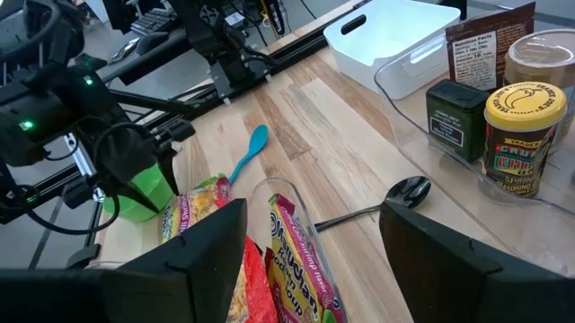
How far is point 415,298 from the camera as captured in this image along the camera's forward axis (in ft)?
0.266

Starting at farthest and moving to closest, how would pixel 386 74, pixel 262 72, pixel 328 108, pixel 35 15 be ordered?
pixel 262 72 > pixel 328 108 > pixel 386 74 > pixel 35 15

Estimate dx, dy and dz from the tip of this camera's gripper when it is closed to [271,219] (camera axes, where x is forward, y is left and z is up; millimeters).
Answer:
(154, 25, -33)

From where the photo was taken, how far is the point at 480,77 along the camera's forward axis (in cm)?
32.5

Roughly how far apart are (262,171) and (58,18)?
0.995 ft

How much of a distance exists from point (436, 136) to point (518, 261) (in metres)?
0.321

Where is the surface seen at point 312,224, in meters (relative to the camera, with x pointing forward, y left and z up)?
(0.246, -0.021, -0.053)

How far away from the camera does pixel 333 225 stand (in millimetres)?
347

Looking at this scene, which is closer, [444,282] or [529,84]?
[444,282]

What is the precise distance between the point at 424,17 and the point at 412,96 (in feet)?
0.455

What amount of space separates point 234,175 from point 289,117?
148 millimetres

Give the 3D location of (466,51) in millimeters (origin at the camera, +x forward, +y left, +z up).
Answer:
(315, -195, 120)

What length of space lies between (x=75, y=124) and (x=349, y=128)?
0.362 metres

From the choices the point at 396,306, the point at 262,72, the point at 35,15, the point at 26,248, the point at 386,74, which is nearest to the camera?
the point at 396,306

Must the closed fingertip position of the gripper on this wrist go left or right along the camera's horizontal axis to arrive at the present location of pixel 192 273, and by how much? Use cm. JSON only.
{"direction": "left", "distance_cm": 3.0}

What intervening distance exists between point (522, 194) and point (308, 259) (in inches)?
8.63

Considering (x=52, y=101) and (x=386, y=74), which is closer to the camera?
(x=52, y=101)

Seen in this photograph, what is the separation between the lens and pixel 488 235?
27.7 cm

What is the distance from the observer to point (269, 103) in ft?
1.948

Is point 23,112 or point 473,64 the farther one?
point 473,64

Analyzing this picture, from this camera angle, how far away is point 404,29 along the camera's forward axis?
20.93 inches

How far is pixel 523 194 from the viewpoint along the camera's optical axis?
0.274 meters

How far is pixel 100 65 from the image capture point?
36.9cm

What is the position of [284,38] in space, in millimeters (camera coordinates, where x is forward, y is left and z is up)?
(779, 8, 332)

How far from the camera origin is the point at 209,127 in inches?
24.37

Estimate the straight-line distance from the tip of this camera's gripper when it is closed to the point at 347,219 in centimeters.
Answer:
25.0

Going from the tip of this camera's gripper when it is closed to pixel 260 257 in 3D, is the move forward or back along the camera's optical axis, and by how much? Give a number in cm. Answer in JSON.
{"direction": "forward", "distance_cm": 9.1}
